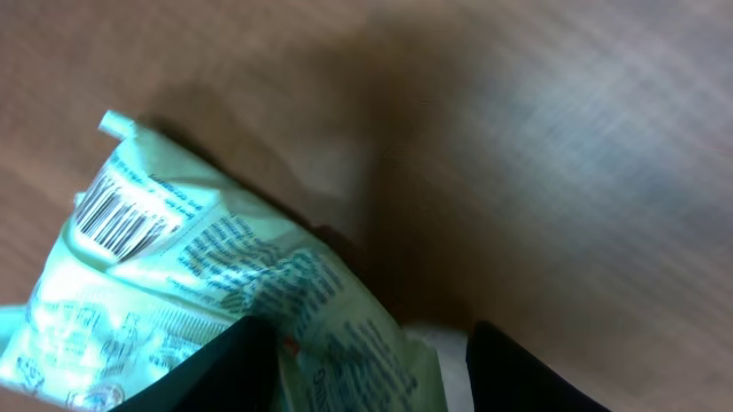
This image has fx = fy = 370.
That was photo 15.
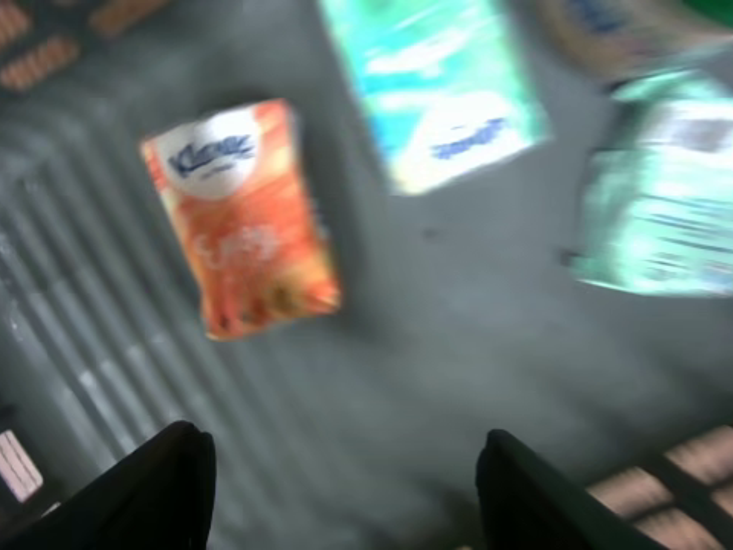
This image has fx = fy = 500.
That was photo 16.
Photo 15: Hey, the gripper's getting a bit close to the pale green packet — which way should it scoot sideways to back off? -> right
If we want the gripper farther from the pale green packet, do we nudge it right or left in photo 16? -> left
